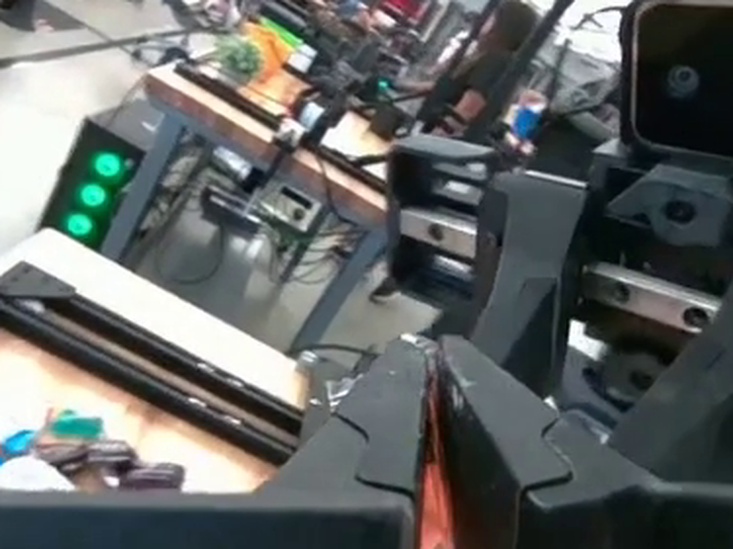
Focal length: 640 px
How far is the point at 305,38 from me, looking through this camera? 234.5 cm.
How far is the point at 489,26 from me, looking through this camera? 238.6 cm.
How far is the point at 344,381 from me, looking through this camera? 74.6 cm.
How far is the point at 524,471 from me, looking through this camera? 6.3 cm.
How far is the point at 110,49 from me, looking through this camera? 440.9 cm.
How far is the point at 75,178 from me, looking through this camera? 205.9 cm.
